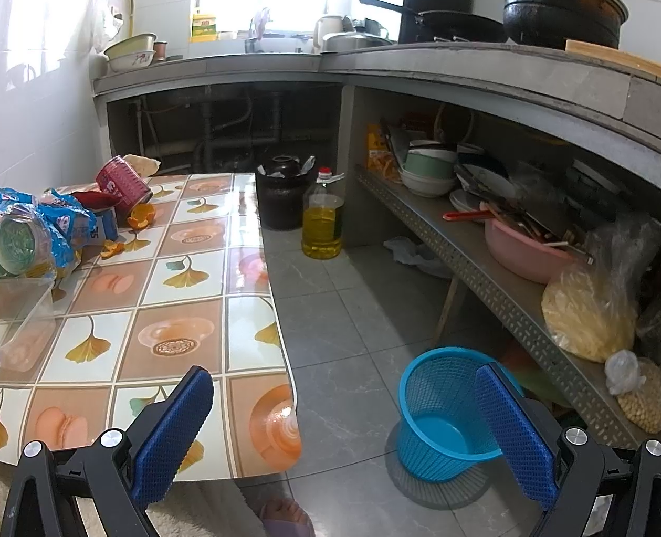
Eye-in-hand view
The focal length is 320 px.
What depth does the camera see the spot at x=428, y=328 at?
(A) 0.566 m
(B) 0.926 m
B
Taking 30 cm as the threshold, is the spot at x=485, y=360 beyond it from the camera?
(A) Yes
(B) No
A
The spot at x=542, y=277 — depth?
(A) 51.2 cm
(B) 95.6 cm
A
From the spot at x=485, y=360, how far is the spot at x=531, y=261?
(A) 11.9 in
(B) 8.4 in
B
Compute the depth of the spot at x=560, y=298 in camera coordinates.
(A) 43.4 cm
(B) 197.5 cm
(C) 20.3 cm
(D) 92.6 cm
A
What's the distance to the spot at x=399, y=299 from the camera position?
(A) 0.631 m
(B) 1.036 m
B
